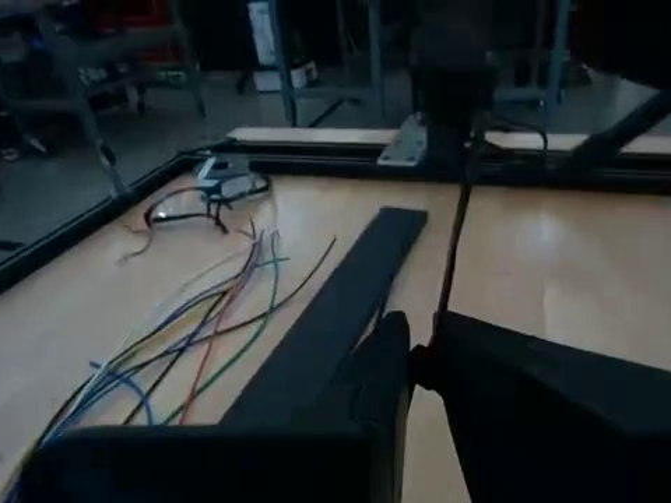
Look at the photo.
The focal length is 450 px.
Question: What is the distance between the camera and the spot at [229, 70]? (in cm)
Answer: That's 453.4 centimetres.

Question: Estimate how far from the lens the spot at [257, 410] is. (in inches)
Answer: Around 11.0 inches.

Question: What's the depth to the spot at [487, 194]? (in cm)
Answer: Roughly 48.7 centimetres from the viewpoint.

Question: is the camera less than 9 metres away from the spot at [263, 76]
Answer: Yes

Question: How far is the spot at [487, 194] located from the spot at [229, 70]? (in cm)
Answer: approx 454.5 centimetres

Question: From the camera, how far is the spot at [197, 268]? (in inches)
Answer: Depth: 17.1 inches.

